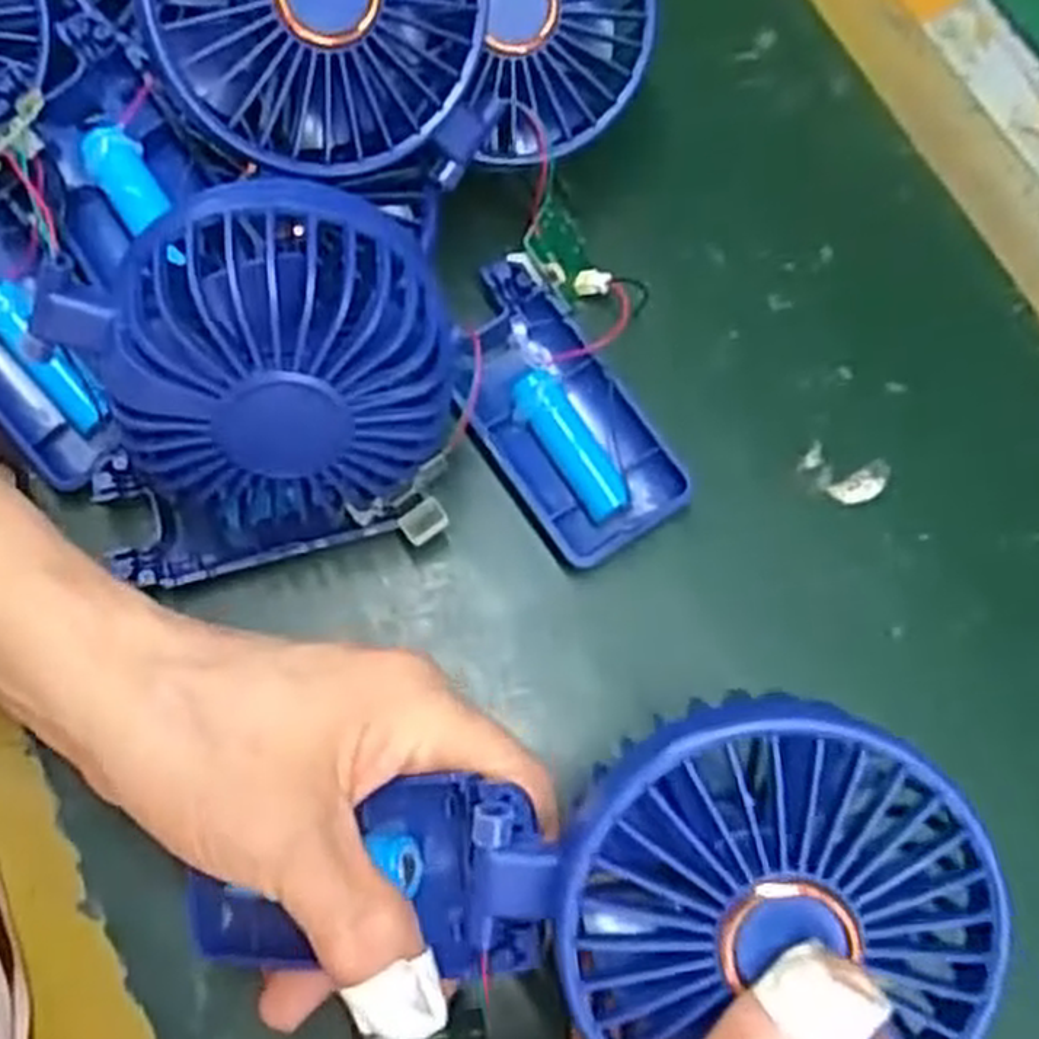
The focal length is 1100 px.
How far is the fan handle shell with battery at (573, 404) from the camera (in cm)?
33.2
